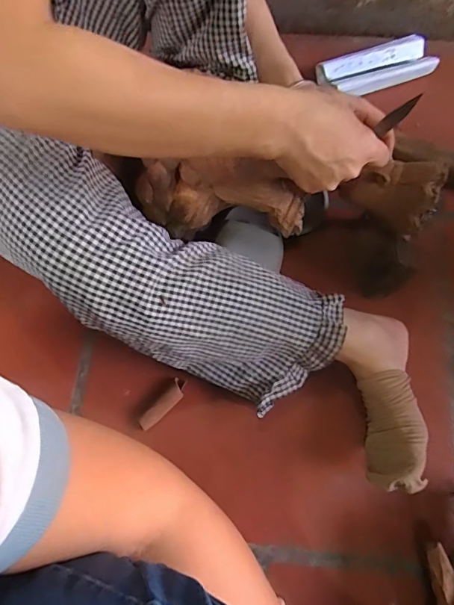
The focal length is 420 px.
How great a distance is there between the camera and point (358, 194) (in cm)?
48.6

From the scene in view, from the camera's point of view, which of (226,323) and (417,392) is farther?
(417,392)

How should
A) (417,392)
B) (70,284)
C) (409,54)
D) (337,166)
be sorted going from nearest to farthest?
(337,166) < (70,284) < (417,392) < (409,54)

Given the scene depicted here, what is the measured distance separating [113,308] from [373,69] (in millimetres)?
670

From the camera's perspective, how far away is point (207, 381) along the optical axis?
1.839 feet

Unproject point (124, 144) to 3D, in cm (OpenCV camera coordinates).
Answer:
(-8.0, -12.2, 32.7)

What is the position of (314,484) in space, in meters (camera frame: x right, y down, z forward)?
(0.113, 0.234, 0.542)

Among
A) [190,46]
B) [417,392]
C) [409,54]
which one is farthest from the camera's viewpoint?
[409,54]

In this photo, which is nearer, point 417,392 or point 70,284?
point 70,284

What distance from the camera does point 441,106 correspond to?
761mm

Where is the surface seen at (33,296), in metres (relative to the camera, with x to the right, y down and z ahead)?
(-0.279, -0.009, 0.609)

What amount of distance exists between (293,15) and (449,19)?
0.29 metres

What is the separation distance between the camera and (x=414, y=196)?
45.1 cm

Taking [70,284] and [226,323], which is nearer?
[70,284]

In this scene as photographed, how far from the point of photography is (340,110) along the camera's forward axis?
1.143ft

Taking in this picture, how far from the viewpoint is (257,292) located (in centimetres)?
48.4

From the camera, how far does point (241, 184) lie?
1.580ft

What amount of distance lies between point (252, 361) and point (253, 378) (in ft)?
0.07

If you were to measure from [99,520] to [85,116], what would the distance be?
0.26 meters

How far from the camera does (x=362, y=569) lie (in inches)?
20.00

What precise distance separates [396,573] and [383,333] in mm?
284

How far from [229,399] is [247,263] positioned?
7.37 inches

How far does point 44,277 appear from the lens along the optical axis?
1.366 feet
